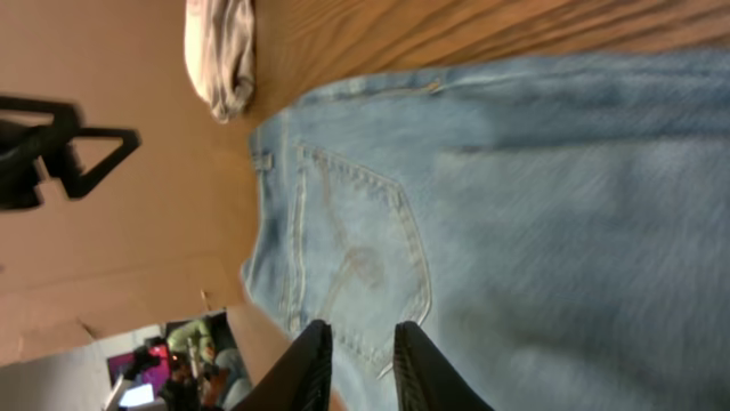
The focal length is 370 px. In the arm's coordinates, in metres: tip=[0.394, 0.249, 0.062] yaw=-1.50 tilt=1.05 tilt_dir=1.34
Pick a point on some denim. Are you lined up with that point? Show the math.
Denim: at (495, 194)
Where the gripper would land, going straight down: (528, 287)
Offset right in the image ≈ -0.017 m
Offset up in the image ≈ 0.031 m
Image right, in the arm's axes = (cos(yaw), sin(yaw)) = (cos(-1.50), sin(-1.50)) = (0.071, -0.997)
Image up, in the arm's axes = (-sin(yaw), cos(yaw)) = (0.997, 0.071)
Move = offset right · image right + offset up · image up = -0.017 · (0.071, -0.997) + 0.031 · (0.997, 0.071) = (0.030, 0.019) m
Goal = tip + move = (0.394, 0.249) + (0.030, 0.019) = (0.424, 0.268) m
Length of the move = √(0.030² + 0.019²) = 0.036 m
Lined up (within 0.02 m)? 0.036 ≥ 0.02, so no
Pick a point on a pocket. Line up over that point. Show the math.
Pocket: at (361, 266)
Where the gripper would land, going straight down: (528, 287)
Offset right in the image ≈ -0.114 m
Offset up in the image ≈ -0.026 m, ignoring height (the point only appears above the landing spot because of the viewpoint)
Image right, in the arm's axes = (cos(yaw), sin(yaw)) = (cos(-1.50), sin(-1.50)) = (0.071, -0.997)
Image up, in the arm's axes = (-sin(yaw), cos(yaw)) = (0.997, 0.071)
Move = offset right · image right + offset up · image up = -0.114 · (0.071, -0.997) + (-0.026) · (0.997, 0.071) = (-0.034, 0.112) m
Goal = tip + move = (0.394, 0.249) + (-0.034, 0.112) = (0.360, 0.361) m
Length of the move = √((-0.034)² + 0.112²) = 0.117 m
Lined up before the move (within 0.02 m)? 0.117 ≥ 0.02, so no
